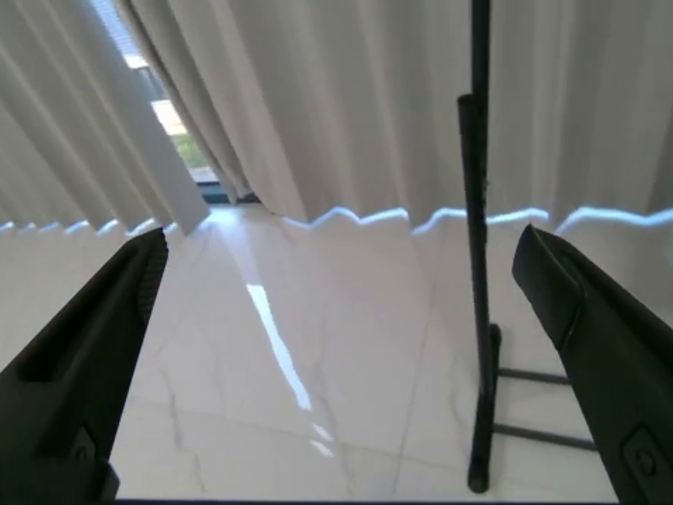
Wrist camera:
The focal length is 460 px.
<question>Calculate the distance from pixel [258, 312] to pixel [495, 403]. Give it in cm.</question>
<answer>73.4 cm</answer>
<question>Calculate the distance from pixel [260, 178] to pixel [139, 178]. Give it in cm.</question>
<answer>52.0 cm</answer>
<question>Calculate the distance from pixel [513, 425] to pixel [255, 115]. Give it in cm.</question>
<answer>114.1 cm</answer>
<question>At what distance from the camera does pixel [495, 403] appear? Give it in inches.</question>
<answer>41.8 in</answer>
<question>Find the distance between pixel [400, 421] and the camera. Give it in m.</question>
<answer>1.087 m</answer>
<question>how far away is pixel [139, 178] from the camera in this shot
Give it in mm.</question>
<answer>1789 mm</answer>
